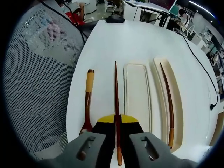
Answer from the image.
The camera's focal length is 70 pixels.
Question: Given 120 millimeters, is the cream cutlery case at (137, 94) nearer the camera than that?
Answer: no

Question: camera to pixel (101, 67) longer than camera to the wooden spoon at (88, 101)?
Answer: yes

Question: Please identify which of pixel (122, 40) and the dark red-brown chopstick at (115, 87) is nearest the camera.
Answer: dark red-brown chopstick at (115, 87)

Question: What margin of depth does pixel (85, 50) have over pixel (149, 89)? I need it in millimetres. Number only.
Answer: 50

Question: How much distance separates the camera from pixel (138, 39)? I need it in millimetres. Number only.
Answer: 226

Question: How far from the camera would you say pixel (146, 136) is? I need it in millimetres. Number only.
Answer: 52

